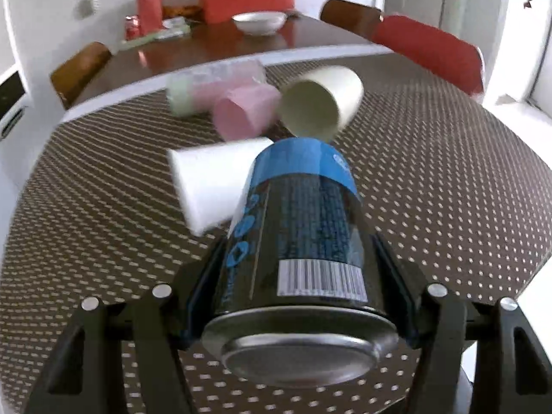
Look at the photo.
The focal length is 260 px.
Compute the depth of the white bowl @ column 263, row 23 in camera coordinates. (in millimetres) 689
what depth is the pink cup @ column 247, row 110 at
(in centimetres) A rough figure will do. 27
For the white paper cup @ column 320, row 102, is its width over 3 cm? Yes
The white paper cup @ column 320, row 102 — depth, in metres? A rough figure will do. 0.28
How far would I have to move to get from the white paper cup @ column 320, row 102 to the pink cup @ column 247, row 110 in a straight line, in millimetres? 79
